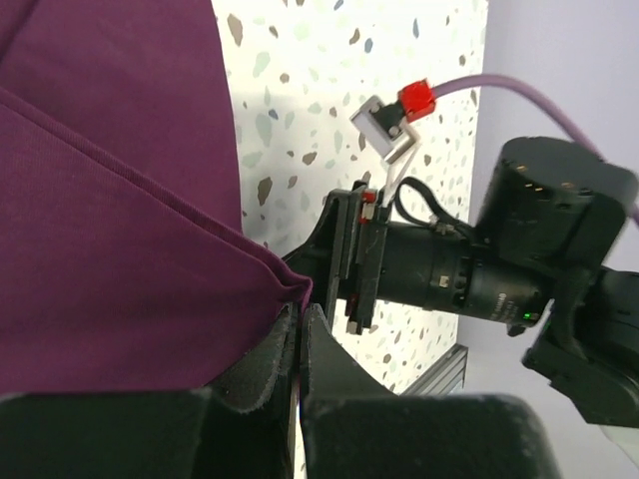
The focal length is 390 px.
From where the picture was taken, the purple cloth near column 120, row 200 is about 8.4 in away.
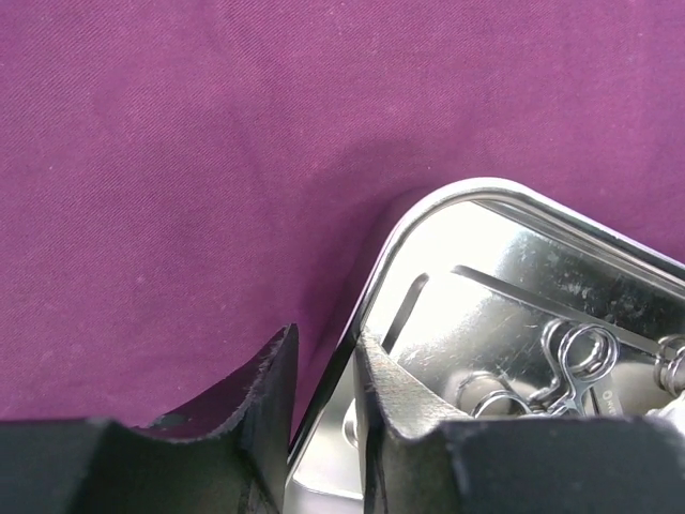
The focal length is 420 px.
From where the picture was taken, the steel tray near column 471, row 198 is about 5.9 in away.
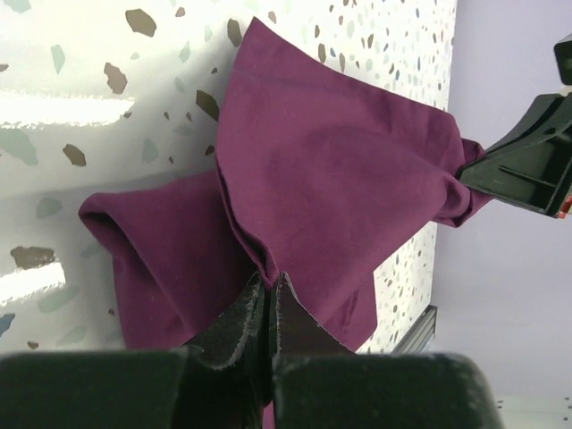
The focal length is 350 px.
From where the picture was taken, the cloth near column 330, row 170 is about 10.2 in away.
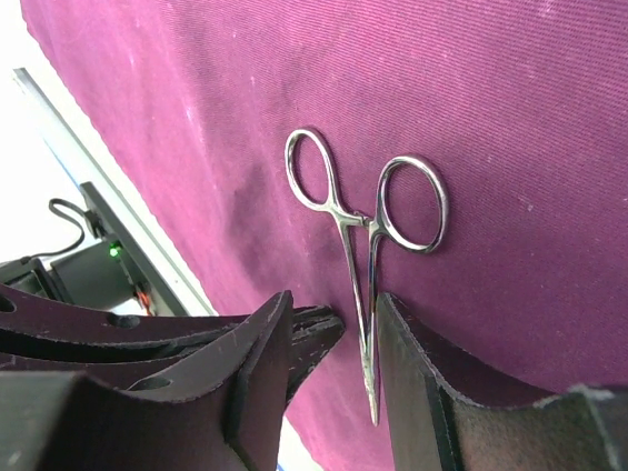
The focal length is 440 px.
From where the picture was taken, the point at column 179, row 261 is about 13.0 in away.
